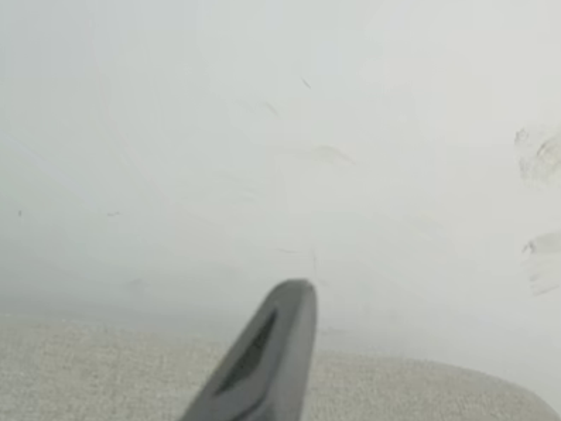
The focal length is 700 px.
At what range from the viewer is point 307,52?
1.741 ft

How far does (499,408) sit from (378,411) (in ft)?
0.29

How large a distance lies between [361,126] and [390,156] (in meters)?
0.04

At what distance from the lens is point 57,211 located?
60.7cm

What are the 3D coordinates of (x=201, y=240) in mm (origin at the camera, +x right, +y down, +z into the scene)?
(-63, 26, 612)

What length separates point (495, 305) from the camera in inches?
24.64

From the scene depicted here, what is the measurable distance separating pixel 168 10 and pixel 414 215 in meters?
0.24

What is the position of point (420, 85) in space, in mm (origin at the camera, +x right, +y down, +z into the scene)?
(108, -97, 534)

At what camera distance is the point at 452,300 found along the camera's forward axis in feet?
2.05

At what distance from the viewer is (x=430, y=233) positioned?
59.4 cm

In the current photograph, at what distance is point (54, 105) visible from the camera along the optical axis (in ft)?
1.85

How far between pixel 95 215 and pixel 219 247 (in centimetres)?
9.9

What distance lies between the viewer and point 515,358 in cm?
65.4

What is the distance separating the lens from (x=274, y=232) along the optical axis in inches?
23.76

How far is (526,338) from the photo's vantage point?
0.64 m

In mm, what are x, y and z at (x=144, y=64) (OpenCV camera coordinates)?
(-94, -105, 544)

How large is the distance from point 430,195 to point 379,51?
12.8 centimetres
